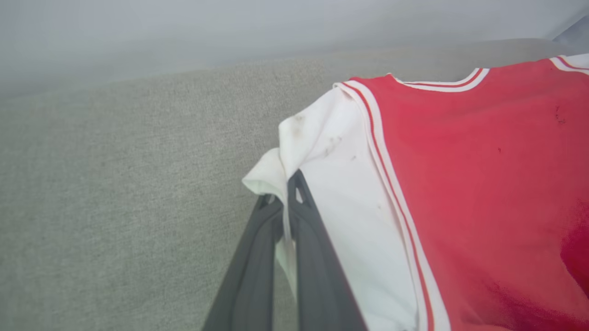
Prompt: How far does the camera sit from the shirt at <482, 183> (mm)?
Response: about 218mm

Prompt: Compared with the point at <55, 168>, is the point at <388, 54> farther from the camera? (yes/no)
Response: yes

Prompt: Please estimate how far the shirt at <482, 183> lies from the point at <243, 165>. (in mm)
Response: about 234mm

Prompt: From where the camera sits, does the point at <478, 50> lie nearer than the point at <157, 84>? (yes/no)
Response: no

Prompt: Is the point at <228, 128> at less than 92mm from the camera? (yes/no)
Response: no

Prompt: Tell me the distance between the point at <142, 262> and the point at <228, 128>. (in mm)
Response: about 119mm

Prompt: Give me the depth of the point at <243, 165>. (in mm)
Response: about 187mm

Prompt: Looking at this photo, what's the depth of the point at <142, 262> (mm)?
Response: about 147mm

